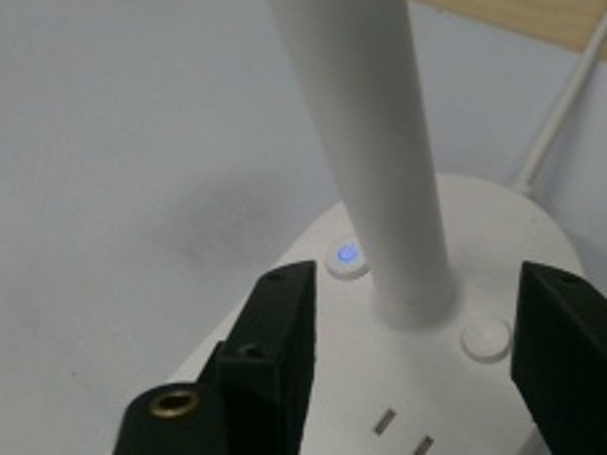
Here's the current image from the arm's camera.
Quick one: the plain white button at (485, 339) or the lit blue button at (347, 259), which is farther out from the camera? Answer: The lit blue button.
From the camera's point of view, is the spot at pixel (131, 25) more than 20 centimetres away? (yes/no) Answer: Yes.
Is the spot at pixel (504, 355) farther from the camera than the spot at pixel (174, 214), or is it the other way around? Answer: The spot at pixel (174, 214).
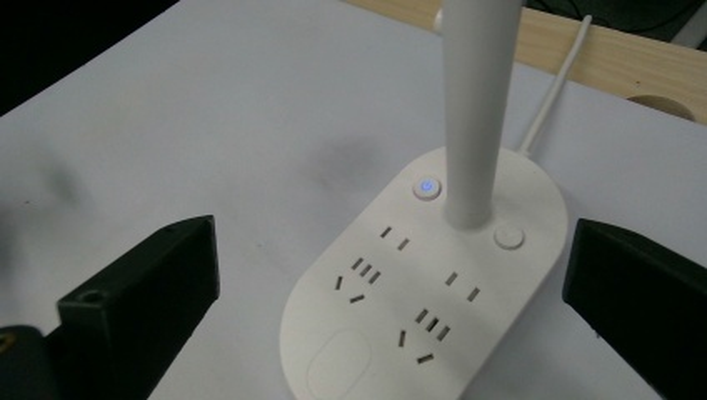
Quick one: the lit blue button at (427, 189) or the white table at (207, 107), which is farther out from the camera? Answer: The white table.
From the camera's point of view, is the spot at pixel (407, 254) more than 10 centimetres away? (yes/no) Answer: Yes.
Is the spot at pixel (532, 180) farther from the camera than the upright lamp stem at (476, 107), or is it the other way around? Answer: The spot at pixel (532, 180).
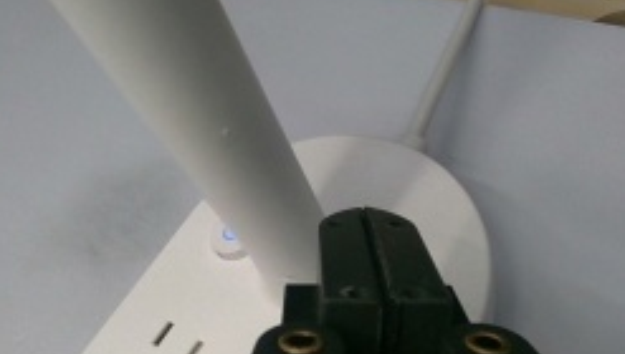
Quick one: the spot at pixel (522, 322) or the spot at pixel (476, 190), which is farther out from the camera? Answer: The spot at pixel (476, 190).
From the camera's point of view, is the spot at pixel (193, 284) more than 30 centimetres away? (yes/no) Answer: No.
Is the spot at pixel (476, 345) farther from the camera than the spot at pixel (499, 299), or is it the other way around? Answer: The spot at pixel (499, 299).
